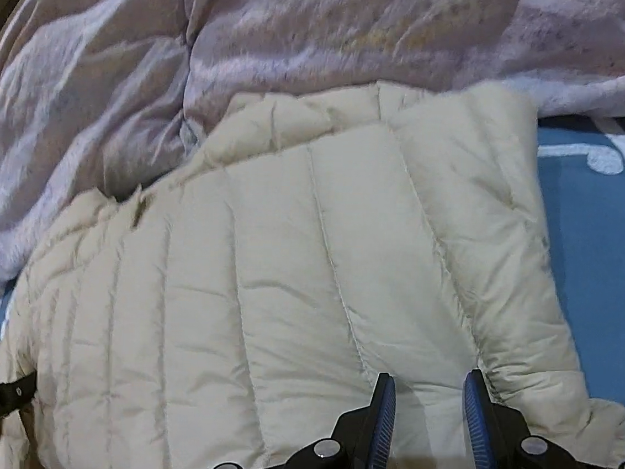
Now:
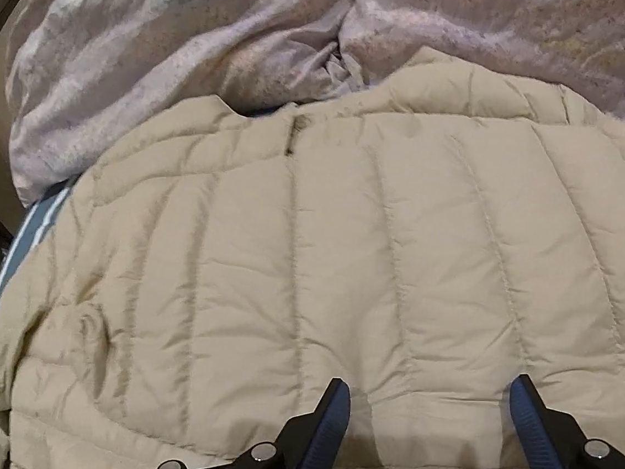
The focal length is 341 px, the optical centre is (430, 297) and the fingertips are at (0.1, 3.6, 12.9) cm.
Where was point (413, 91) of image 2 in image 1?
[222, 146]
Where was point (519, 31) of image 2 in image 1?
[318, 44]
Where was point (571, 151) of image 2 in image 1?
[367, 155]
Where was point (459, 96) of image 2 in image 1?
[263, 136]
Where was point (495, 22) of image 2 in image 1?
[294, 44]
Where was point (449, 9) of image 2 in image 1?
[254, 47]
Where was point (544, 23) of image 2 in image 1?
[338, 26]
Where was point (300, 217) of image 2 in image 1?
[143, 294]
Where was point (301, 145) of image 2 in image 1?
[143, 226]
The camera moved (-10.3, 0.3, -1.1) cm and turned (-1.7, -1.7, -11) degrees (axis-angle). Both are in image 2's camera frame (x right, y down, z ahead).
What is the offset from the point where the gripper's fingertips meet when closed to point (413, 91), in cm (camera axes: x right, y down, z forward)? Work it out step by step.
In image 1: (222, 146)
Lens distortion: too large to triangulate
Depth by eye: about 19.8 cm
Right of the camera: about -1.1 cm
Down from the camera: about -13.8 cm
From the fingertips = (right, down, depth) - fingertips = (-1.1, -13.8, 19.8) - (0.1, 3.6, 12.9) = (-1.2, -17.4, 6.9) cm
If I closed now, would that point be between the fingertips? no
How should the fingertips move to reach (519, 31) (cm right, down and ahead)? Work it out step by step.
In image 1: (318, 44)
Lens distortion: too large to triangulate
Depth by eye: about 18.8 cm
Right of the camera: about 6.5 cm
Down from the camera: about -19.6 cm
From the fingertips = (right, down, depth) - fingertips = (6.5, -19.6, 18.8) - (0.1, 3.6, 12.9) = (6.4, -23.2, 5.9) cm
If I closed now, would that point be between the fingertips? no
